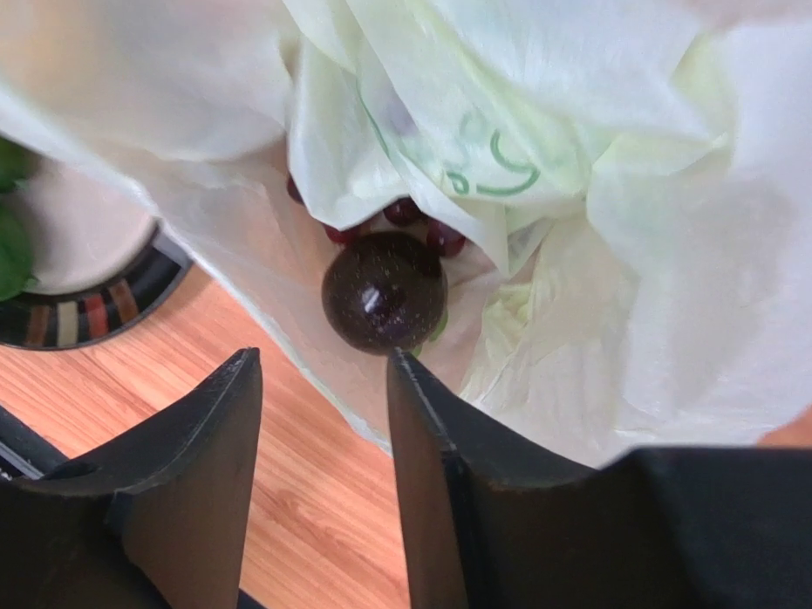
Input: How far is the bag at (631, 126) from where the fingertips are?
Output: Roughly 11 cm.
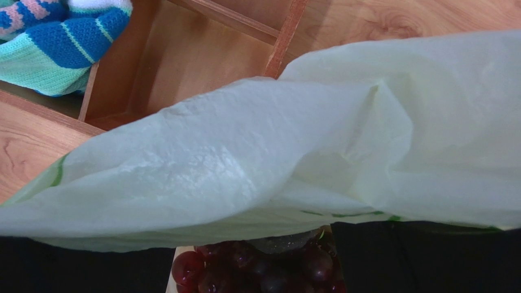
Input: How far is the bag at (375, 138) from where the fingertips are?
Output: Roughly 9 cm.
